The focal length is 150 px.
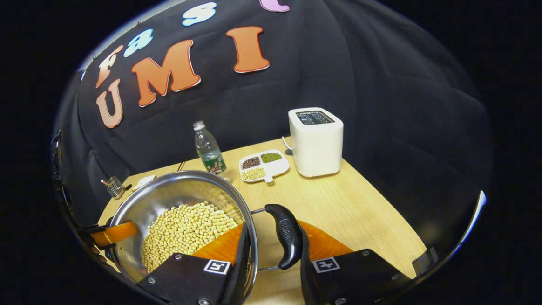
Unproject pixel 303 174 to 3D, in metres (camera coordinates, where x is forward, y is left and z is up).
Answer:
(0.385, -0.088, -0.065)

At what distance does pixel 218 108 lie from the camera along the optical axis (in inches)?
23.89

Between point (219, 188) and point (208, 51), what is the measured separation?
2.132 feet

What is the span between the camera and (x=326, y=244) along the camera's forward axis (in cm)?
8.3

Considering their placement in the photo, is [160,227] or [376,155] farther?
[376,155]

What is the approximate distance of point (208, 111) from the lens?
60.0 centimetres

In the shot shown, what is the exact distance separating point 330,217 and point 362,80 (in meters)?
0.734

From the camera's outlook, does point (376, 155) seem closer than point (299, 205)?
No

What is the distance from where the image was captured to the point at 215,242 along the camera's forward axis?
0.294 feet

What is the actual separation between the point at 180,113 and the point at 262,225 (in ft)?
2.023

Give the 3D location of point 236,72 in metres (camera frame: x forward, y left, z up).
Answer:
(0.545, 0.145, 0.396)

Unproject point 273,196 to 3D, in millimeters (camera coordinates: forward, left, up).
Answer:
(353, -7, -123)

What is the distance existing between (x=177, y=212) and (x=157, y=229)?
55 millimetres

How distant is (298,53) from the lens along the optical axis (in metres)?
0.551

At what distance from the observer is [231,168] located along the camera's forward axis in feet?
1.651

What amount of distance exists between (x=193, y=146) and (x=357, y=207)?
71.0 centimetres

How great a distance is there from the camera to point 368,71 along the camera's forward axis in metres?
0.511

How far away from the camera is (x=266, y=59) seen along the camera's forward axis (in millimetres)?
543

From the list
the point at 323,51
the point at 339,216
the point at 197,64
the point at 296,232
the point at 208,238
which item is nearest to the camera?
the point at 296,232

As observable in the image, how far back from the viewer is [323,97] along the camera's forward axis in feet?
2.209

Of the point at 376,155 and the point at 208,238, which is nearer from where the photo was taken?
the point at 208,238

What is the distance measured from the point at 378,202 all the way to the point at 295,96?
23.75 inches

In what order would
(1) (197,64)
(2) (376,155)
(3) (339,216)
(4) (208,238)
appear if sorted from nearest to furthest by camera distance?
(4) (208,238)
(3) (339,216)
(1) (197,64)
(2) (376,155)
